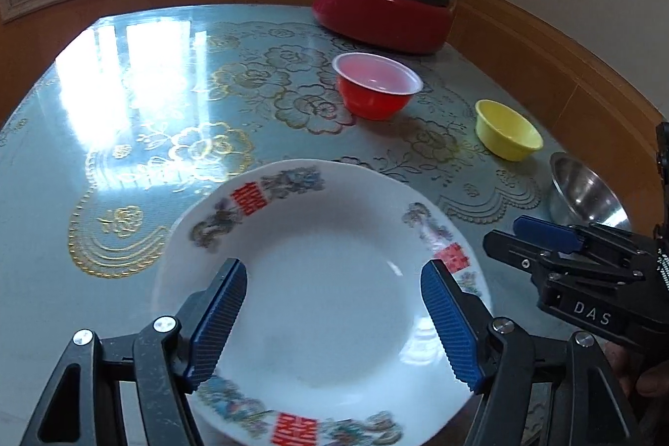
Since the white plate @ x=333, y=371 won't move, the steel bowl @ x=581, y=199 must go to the left in the image to meet it.
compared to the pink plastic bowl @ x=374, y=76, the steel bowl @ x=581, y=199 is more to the right in this shot.
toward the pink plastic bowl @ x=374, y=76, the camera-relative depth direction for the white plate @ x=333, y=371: farther
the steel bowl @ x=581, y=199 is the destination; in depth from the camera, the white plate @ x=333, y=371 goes farther
